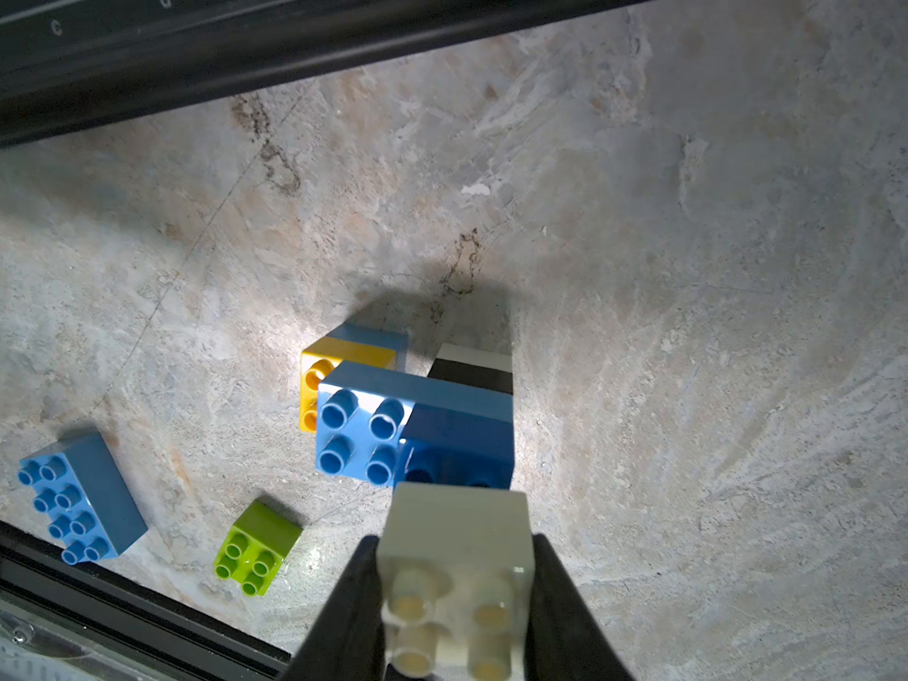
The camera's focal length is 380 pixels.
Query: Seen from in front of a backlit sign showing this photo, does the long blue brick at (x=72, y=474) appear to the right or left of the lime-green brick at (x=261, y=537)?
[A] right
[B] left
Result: [B]
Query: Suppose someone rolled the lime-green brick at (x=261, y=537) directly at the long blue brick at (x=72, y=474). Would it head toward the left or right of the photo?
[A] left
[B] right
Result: [A]
